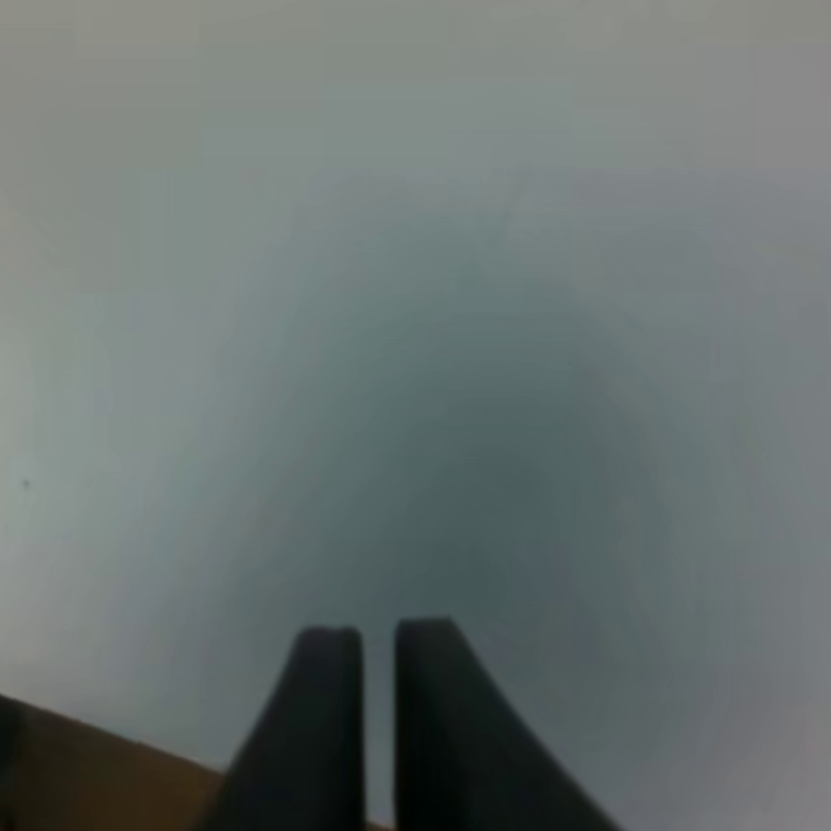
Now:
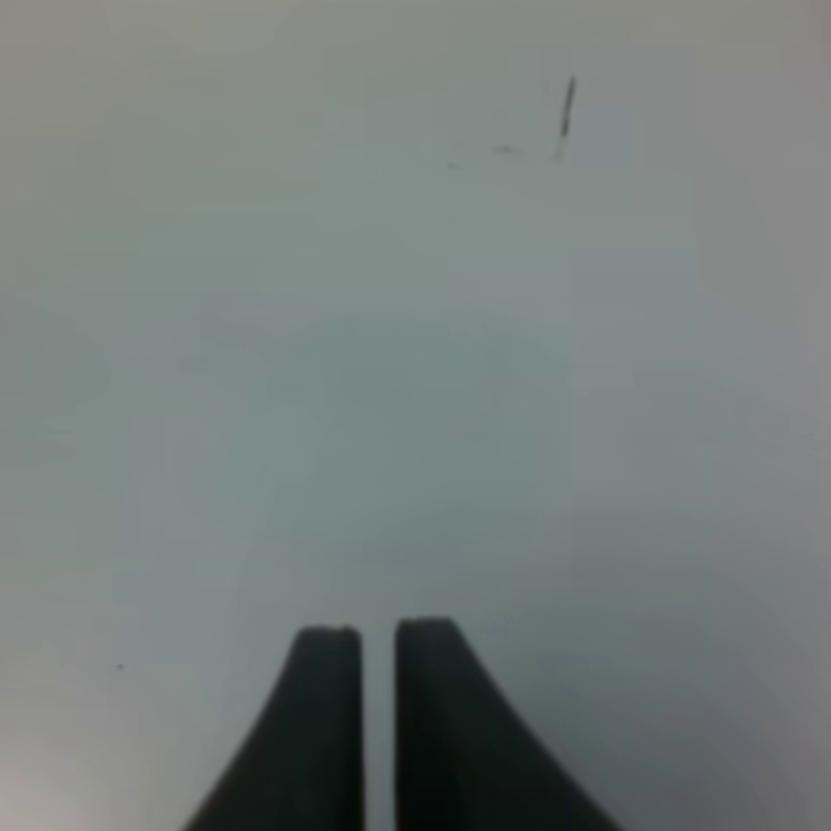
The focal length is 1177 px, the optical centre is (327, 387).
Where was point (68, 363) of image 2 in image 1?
[10, 102]
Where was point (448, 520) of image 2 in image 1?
[406, 367]
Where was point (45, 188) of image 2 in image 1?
out of view
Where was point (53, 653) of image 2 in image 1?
out of view
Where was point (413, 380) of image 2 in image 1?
[403, 202]
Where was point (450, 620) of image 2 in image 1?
[384, 474]
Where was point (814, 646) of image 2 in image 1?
[743, 560]
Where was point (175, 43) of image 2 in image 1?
out of view
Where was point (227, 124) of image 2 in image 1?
out of view
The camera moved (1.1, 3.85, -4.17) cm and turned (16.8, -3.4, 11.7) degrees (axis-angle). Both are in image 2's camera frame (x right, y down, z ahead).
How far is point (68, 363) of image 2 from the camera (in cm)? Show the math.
Match in image 1: (10, 102)
Lens distortion: small
Without the rotation = (10, 102) rotated by (-16.8, 3.4, -11.7) degrees = (74, 512)
Shift in y = 512 - 363 = 149 px
Pixels from centre = 512 - 387 = 125 px
Depth = (focal length * move down - pixels from centre * move ahead) / shift = (1177 * 3.85 - 125 * (-4.17)) / 149 = (4531.45 - (-521.25)) / 149 = 5052.7 / 149 = 33.9 cm
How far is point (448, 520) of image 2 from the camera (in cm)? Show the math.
Match in image 1: (406, 367)
Lens distortion: small
Without the rotation = (406, 367) rotated by (-16.8, 3.4, -11.7) degrees = (511, 695)
Shift in y = 695 - 520 = 175 px
Pixels from centre = 695 - 387 = 308 px
Depth = (focal length * move down - pixels from centre * move ahead) / shift = (1177 * 3.85 - 308 * (-4.17)) / 175 = (4531.45 - (-1284.36)) / 175 = 5815.81 / 175 = 33.2 cm
